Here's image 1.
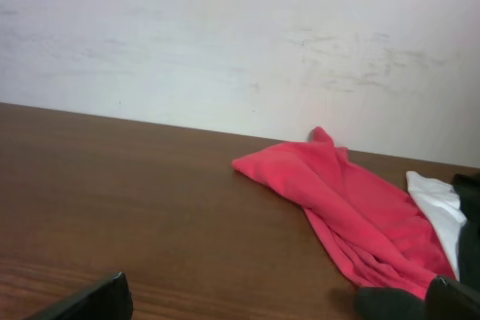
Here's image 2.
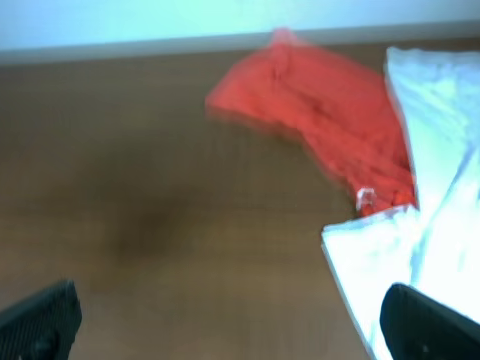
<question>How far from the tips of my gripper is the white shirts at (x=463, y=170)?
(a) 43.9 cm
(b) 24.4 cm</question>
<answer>a</answer>
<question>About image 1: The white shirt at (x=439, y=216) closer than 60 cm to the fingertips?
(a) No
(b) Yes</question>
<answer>b</answer>
